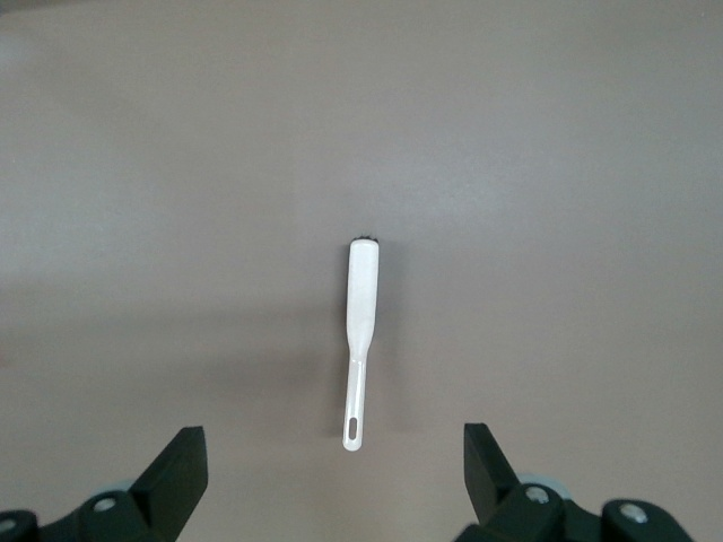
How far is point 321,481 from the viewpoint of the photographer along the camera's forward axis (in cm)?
65.6

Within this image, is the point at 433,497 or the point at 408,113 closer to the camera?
the point at 408,113

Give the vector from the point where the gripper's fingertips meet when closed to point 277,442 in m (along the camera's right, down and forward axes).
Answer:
(-0.119, 0.194, 0.489)

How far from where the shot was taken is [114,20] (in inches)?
24.13

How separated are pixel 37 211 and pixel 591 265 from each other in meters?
0.808

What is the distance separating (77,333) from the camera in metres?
0.648

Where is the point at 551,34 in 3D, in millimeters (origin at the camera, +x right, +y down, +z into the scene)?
(260, -330, 599)

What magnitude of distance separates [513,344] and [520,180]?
0.236 meters

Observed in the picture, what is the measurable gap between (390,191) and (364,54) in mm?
193

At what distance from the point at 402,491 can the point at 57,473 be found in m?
0.530

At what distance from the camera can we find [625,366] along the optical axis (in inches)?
24.85

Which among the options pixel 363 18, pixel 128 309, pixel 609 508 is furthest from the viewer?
pixel 128 309

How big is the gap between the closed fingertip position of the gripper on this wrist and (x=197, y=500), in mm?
68

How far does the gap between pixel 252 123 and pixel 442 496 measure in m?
0.615

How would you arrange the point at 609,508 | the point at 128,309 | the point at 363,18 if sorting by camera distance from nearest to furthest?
the point at 609,508 < the point at 363,18 < the point at 128,309

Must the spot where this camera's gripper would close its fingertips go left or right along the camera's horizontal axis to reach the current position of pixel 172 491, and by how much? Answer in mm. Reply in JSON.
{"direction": "left", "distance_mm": 43}

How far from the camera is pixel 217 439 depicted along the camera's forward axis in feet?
2.149

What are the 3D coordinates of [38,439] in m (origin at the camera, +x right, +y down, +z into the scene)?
(-0.497, 0.255, 0.661)

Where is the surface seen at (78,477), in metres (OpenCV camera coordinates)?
(-0.439, 0.314, 0.665)

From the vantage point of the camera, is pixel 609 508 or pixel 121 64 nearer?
pixel 609 508

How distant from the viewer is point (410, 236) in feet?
2.050

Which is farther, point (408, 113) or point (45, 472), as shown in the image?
point (45, 472)

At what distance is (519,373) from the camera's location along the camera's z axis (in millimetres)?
636

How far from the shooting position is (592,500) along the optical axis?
2.126ft

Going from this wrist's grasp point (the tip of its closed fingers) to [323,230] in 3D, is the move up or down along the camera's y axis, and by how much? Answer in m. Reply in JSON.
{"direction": "up", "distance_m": 0.120}

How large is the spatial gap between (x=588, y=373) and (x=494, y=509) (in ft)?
1.970

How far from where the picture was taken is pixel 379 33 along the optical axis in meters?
0.605
